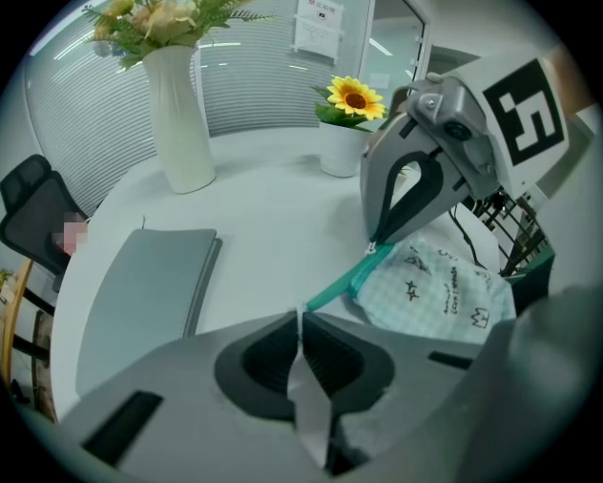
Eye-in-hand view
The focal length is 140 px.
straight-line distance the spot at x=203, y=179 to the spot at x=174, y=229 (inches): 4.5
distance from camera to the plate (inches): plate not visible
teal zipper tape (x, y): x=331, y=287
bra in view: no
